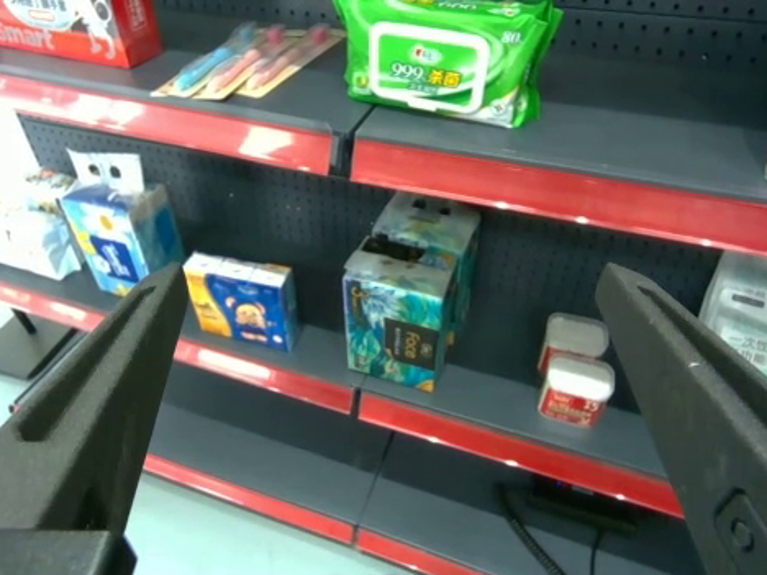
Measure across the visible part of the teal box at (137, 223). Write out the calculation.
True size ≈ 15.1 cm
Endpoints: (83, 249), (169, 209)
Apparent size = √((169 - 83)² + (249 - 209)²) = 95 px
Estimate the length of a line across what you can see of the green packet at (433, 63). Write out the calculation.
True size ≈ 18.3 cm
Endpoints: (348, 63), (540, 63)
Apparent size = 540 - 348 = 192 px
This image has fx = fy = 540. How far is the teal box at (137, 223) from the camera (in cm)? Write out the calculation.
Depth = focal length × true size / apparent size = 540 × 15.1 / 95 = 85.8 cm
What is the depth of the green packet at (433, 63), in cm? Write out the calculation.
Depth = focal length × true size / apparent size = 540 × 18.3 / 192 = 51.5 cm
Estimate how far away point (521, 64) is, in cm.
47.6
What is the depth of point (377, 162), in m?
0.510
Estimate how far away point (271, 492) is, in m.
1.028
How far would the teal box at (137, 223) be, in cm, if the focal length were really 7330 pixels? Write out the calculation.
Depth = focal length × true size / apparent size = 7330 × 15.1 / 95 = 1165.1 cm
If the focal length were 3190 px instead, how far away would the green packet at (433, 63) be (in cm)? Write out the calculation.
Depth = focal length × true size / apparent size = 3190 × 18.3 / 192 = 304.0 cm
